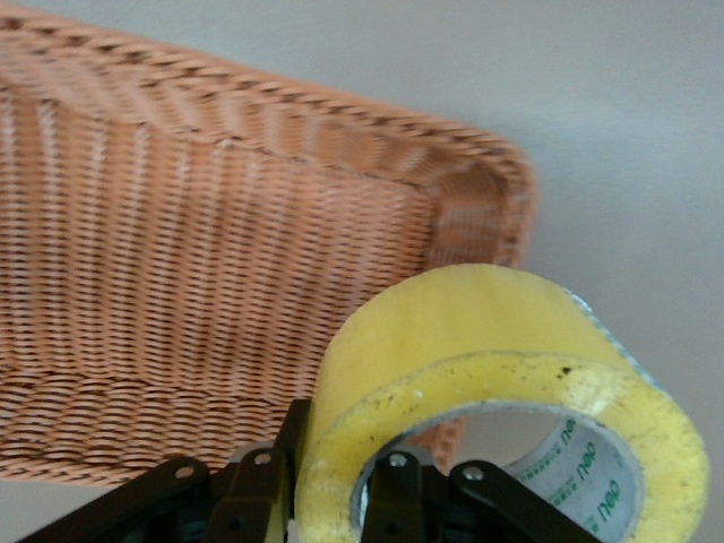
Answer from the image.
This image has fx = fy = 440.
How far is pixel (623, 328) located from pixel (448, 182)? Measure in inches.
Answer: approximately 7.7in
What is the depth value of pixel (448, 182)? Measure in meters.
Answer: approximately 0.255m
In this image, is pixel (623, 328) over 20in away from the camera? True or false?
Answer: false
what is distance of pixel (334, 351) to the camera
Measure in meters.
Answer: approximately 0.142m
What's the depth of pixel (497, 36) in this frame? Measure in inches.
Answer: approximately 10.1in
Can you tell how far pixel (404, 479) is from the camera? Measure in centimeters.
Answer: approximately 10.9cm
